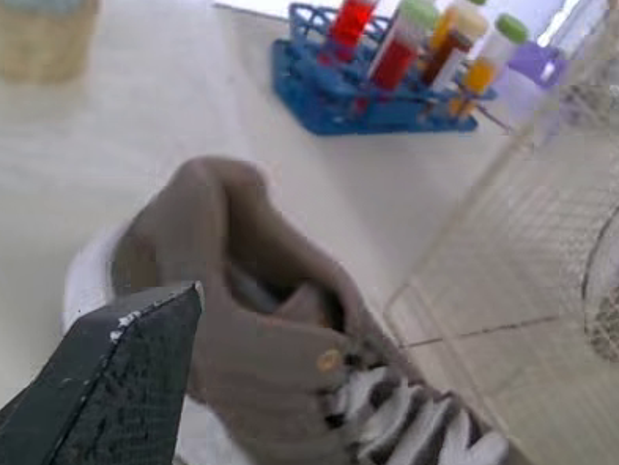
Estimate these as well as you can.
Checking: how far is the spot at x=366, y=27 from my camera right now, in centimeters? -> Measured from the camera, the spot at x=366, y=27 is 52.8 centimeters away.
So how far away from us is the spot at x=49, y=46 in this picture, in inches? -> In camera coordinates, the spot at x=49, y=46 has a depth of 16.0 inches.
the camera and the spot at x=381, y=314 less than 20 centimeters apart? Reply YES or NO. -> NO
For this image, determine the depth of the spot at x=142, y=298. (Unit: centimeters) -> Seen from the camera, the spot at x=142, y=298 lies at a depth of 8.6 centimeters.
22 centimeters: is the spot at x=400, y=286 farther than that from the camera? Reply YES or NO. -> YES
